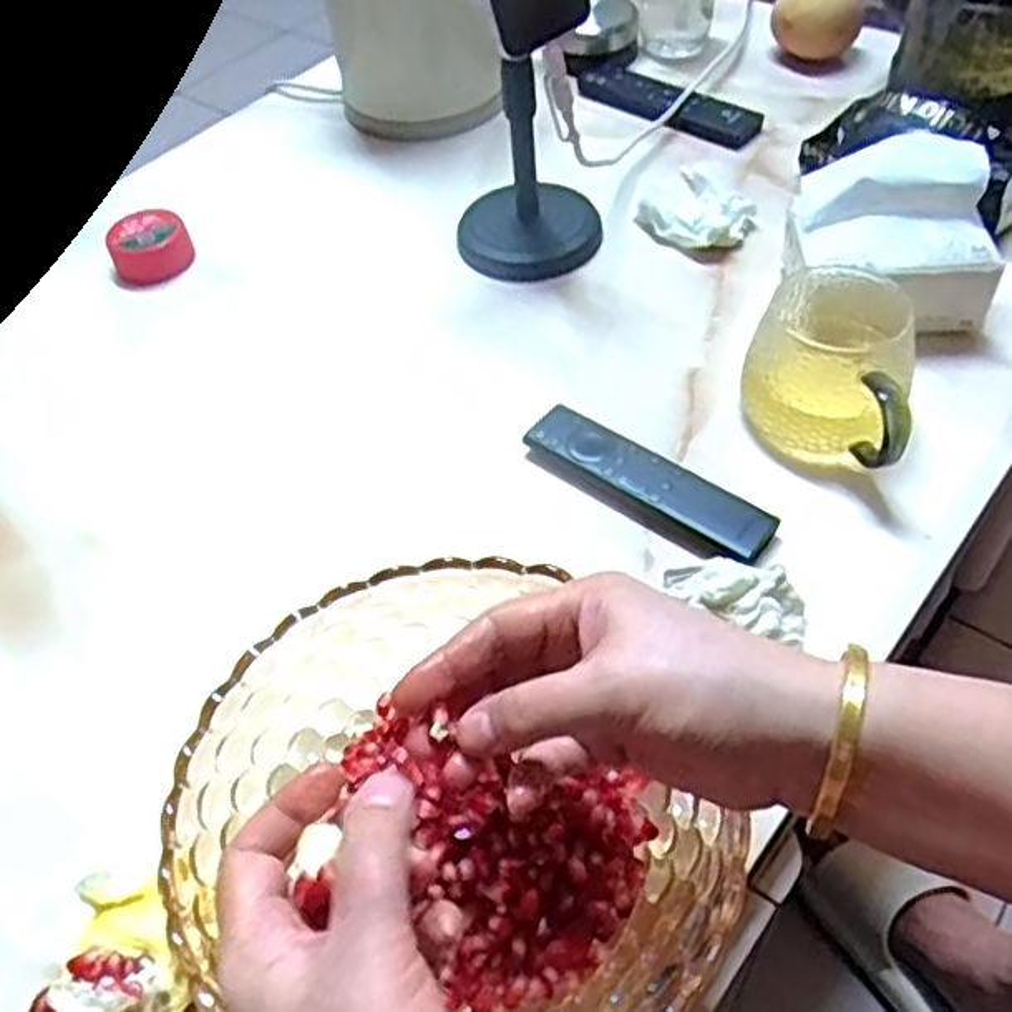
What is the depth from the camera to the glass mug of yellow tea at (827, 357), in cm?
57.6
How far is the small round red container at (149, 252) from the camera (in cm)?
75.0
